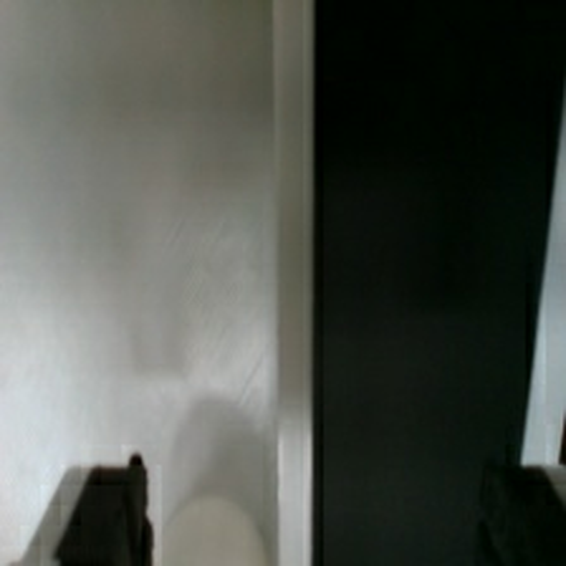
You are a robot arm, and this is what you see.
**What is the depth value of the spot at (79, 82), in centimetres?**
About 10.8 centimetres.

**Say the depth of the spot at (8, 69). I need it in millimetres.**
Depth: 107 millimetres.

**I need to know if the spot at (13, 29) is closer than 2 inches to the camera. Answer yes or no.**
no

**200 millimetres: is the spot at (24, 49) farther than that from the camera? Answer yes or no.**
no

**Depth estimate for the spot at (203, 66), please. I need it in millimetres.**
108 millimetres or so.

